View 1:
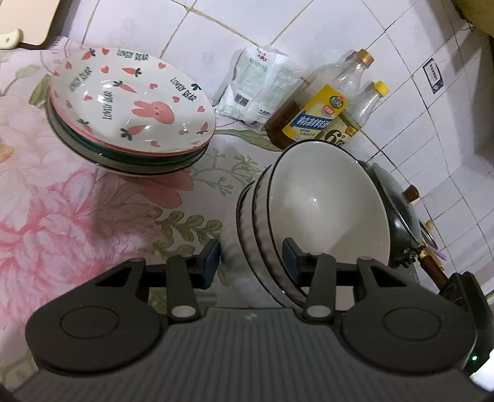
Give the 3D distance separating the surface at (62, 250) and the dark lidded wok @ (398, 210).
53.3 cm.

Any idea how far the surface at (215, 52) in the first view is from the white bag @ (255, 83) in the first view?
8.8 cm.

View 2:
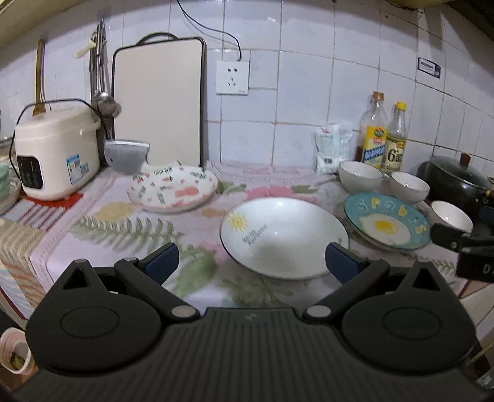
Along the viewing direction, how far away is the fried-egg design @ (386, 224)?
40.7 cm.

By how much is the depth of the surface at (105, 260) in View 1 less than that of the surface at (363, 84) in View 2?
41.1 cm.

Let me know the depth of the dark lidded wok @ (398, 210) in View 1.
41.1 cm.

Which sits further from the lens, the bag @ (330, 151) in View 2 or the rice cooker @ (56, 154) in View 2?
The bag.

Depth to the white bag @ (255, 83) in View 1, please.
35.0 cm.

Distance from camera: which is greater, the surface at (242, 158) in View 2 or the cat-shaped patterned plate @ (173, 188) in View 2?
The surface at (242, 158) in View 2.

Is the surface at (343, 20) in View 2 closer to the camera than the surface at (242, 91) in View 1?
No.

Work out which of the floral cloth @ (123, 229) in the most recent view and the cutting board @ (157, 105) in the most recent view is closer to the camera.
The floral cloth.

